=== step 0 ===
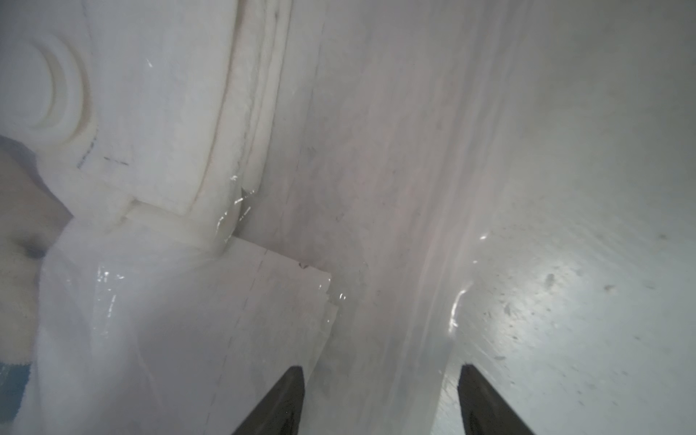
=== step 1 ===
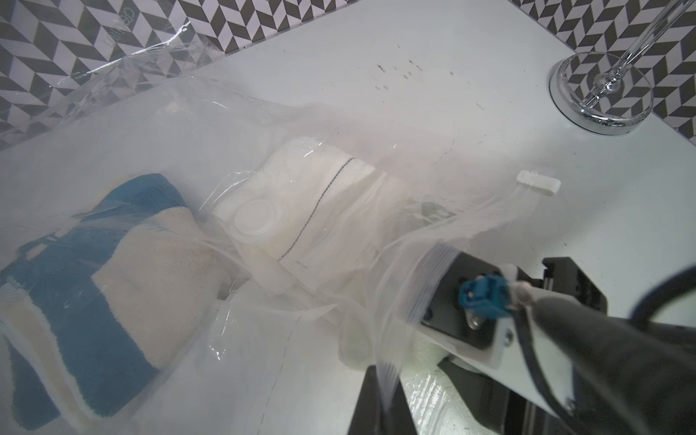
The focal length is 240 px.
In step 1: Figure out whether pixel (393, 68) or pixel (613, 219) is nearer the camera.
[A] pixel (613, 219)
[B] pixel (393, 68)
A
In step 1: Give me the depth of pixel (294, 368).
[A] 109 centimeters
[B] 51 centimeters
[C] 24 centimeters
C
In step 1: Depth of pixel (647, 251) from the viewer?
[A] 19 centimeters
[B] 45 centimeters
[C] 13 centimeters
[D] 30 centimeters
D
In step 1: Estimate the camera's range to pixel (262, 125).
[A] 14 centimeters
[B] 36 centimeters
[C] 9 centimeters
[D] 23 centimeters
B
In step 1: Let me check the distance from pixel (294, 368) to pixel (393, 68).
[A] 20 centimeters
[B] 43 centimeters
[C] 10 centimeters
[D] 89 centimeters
B
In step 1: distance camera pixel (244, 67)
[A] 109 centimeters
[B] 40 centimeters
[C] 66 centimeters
B
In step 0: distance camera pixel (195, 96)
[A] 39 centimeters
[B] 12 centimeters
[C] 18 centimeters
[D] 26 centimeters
B
